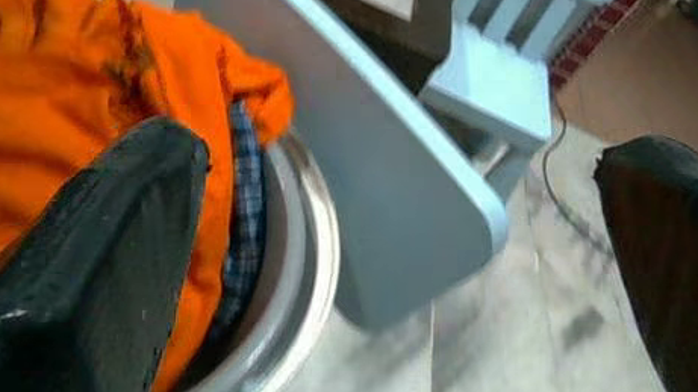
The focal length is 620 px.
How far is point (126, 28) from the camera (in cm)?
45.3
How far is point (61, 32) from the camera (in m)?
0.42
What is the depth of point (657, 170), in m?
0.08
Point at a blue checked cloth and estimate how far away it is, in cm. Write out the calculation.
Position in the image: (247, 221)
Edge pixels: (230, 330), (252, 124)
Apparent size = √((252 - 230)² + (330 - 124)²) = 207 px
Physical size ≈ 15.2 cm
Distance = focal length · physical size / apparent size = 620 · 15.2 / 207 = 45.5 cm
